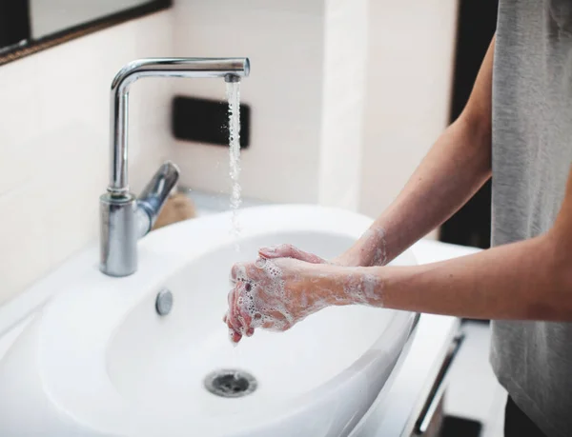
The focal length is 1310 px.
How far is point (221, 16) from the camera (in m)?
1.721
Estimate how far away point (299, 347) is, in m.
1.458
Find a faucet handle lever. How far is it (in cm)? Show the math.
Position in the image: (155, 196)
Edges: (138, 235), (172, 162)
Size in the image = sqrt((172 - 138)**2 + (235 - 162)**2) = 81 px
True size ~ 9.1 cm
Distance = focal length * true size / size in the image = 1310 * 9.1 / 81 = 147.2 cm
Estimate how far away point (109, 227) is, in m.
1.346
